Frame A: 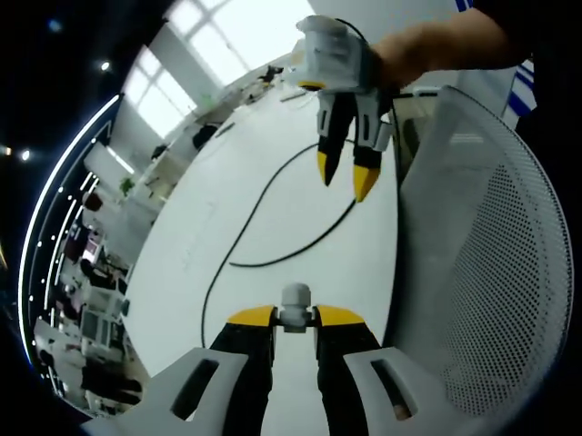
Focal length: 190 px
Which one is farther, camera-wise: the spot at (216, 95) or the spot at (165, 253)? the spot at (216, 95)
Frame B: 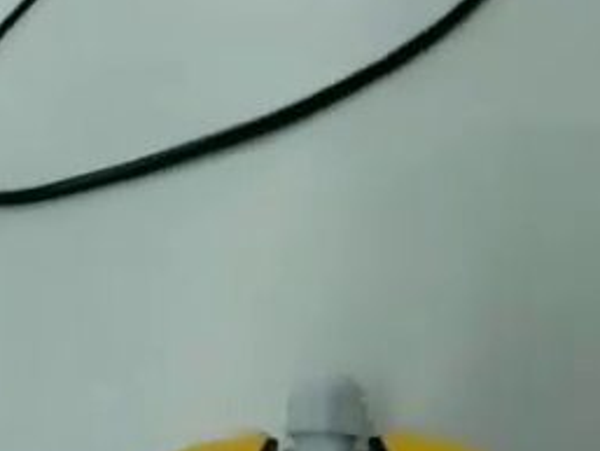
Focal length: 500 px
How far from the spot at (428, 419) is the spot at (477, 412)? 15 mm
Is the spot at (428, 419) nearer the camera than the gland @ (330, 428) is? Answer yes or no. no
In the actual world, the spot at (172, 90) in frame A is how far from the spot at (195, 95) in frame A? 550 mm
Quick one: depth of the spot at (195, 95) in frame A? 2122 mm
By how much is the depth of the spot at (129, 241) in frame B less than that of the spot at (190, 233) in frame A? 454 mm
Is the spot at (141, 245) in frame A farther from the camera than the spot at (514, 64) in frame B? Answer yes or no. yes
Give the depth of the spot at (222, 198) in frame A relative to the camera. 634 mm
